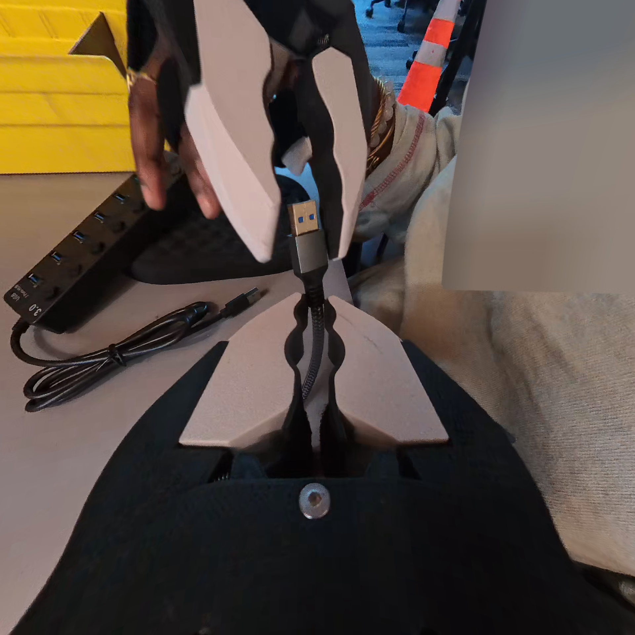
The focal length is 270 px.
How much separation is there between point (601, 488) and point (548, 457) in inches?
0.70

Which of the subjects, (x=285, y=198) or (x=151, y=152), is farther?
(x=285, y=198)

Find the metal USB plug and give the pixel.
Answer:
(304,220)

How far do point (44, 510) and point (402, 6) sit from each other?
13.904 ft

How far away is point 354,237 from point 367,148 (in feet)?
0.616

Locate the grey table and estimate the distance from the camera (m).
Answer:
(103, 446), 0.174 m

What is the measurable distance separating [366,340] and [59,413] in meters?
0.219

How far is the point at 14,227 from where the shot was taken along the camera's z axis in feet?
0.834

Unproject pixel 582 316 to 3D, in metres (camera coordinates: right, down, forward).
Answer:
(0.111, -0.001, 0.111)

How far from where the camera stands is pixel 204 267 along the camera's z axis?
227 mm

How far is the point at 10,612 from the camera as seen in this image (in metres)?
0.136

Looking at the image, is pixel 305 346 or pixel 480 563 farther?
pixel 305 346

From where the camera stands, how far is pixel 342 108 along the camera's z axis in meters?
0.119

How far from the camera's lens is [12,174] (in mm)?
287

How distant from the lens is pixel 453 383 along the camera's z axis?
78mm

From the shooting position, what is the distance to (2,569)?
144 mm

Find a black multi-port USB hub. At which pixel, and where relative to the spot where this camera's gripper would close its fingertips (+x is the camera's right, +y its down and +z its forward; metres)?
(79, 254), offset (-0.181, -0.038, 0.060)

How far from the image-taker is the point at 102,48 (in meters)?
0.312

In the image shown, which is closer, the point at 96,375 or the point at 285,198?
the point at 96,375

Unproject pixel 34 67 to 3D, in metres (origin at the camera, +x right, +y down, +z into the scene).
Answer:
(-0.222, -0.196, 0.209)

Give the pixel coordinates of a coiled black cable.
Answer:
[120,350]

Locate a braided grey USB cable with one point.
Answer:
(314, 361)
